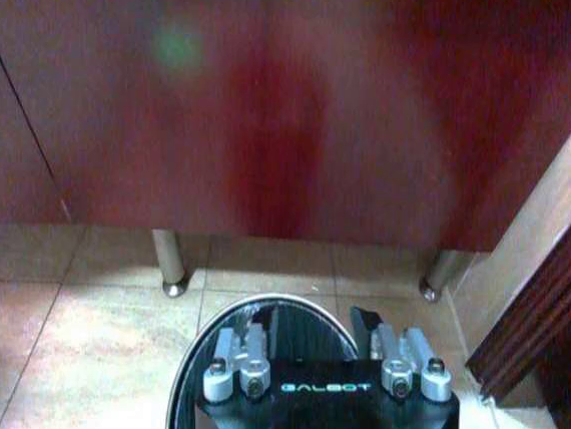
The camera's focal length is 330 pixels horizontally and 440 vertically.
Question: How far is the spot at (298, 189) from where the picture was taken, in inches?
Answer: 20.2 inches

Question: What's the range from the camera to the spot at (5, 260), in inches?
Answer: 28.9 inches

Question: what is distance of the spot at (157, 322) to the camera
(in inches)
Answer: 26.9 inches

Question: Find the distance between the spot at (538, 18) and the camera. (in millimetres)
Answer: 365 millimetres

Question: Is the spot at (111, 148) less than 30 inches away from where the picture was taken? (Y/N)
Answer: Y

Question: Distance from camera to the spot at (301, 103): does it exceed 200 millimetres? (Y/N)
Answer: Y

